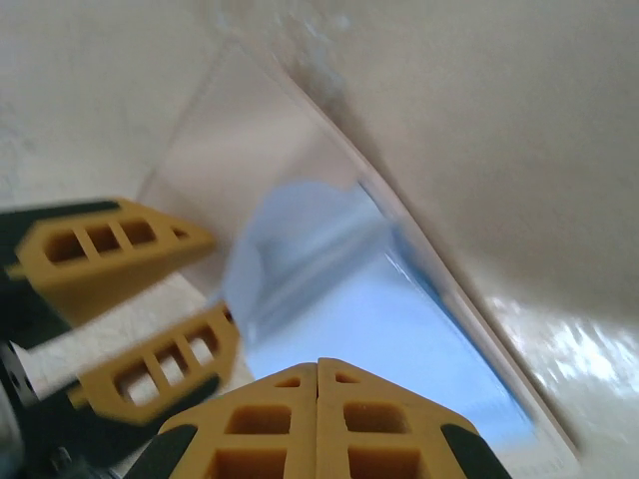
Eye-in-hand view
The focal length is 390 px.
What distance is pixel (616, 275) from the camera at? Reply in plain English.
Its depth is about 9.2 centimetres.
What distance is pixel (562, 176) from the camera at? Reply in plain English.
Its depth is about 9.3 centimetres.
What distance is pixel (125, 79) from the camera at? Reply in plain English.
Its depth is about 19.0 centimetres.
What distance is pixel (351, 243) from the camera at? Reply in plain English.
Its depth is about 13.0 centimetres.
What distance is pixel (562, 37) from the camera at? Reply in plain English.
Its depth is about 8.6 centimetres.
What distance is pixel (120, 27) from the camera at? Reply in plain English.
Its depth is about 18.1 centimetres.
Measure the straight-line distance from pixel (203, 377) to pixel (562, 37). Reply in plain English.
Roughly 13.0 centimetres in a straight line.
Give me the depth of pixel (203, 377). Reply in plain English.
12.2 centimetres, roughly.
